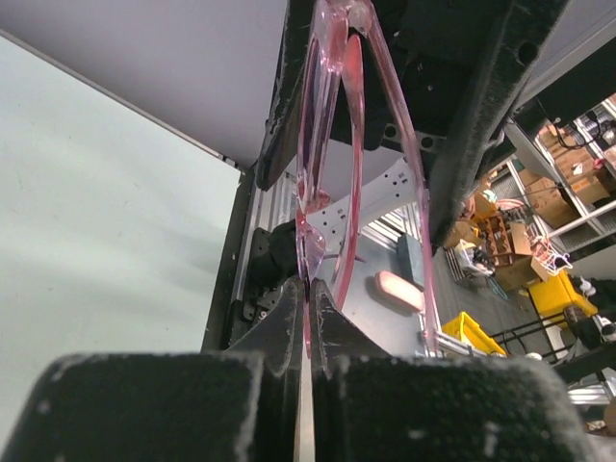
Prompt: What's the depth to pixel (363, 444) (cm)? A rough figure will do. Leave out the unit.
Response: 3

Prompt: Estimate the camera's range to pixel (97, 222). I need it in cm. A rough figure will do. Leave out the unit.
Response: 55

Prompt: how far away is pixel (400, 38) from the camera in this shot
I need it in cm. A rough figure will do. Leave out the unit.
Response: 17

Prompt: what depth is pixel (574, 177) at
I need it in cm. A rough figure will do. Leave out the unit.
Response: 403

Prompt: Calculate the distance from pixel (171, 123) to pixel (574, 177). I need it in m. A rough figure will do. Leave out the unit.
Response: 4.53

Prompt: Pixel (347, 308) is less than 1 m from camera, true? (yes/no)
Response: Yes.

